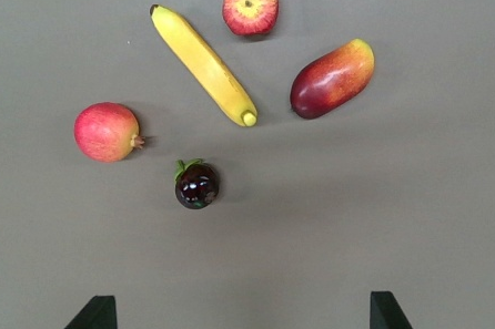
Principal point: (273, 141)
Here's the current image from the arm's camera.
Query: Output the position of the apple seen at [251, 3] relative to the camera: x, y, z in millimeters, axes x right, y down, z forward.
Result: (-25, -158, 494)
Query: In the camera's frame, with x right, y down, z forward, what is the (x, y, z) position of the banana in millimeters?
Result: (-97, -110, 534)
